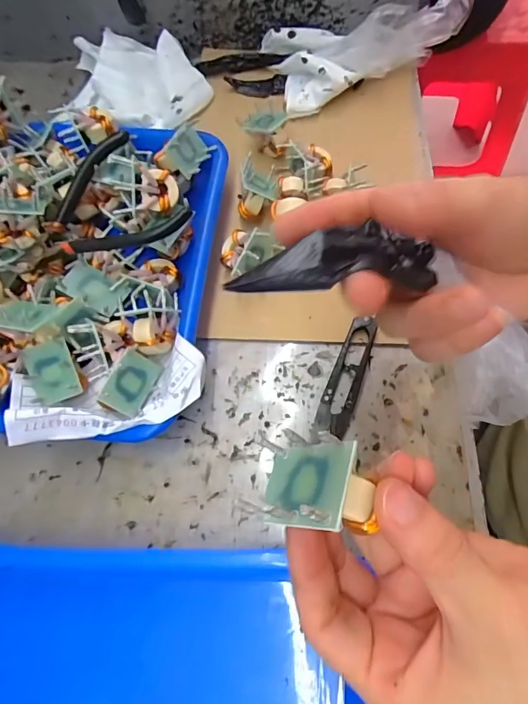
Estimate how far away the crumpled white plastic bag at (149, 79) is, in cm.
37.7
